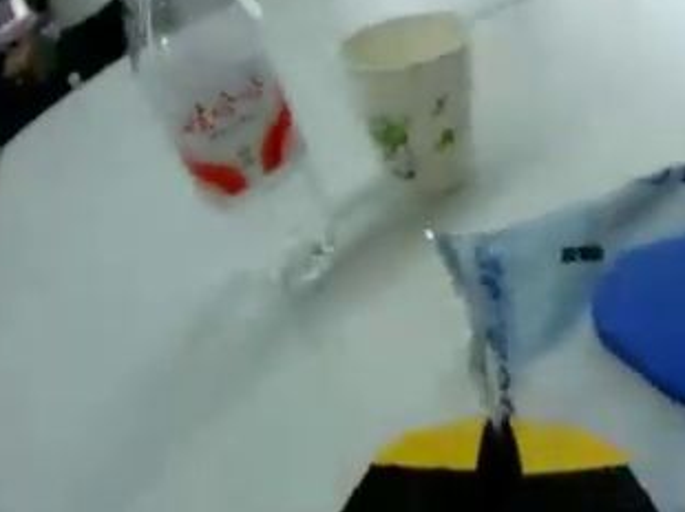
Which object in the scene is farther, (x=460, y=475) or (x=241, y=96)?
(x=241, y=96)

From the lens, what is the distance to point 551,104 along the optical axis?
266mm

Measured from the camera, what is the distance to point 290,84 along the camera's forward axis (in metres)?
0.395

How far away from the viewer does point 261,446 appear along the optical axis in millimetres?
174

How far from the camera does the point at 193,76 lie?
14.9 cm

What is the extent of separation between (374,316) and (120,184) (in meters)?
0.284

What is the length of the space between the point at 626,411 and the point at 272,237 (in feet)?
0.642

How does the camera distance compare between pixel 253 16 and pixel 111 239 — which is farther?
pixel 111 239

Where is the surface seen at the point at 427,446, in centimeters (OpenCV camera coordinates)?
(1.6, 4.3, 9.7)

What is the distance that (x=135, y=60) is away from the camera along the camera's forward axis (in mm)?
148

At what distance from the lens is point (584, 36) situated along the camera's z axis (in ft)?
1.065

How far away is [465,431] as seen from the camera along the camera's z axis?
0.330ft

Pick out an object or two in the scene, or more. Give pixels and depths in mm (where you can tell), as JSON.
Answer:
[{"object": "water bottle", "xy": [222, 89]}, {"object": "clear plastic bag", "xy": [540, 318]}, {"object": "paper cup", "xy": [414, 100], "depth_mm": 196}, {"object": "white table", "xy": [166, 365], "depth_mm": 218}]

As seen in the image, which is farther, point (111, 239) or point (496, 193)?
point (111, 239)

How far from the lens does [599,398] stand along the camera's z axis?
4.31 inches

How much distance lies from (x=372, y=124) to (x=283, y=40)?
0.344 m

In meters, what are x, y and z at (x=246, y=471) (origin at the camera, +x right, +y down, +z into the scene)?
(-0.043, 0.083, 0.169)

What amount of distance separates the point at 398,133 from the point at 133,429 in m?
0.190
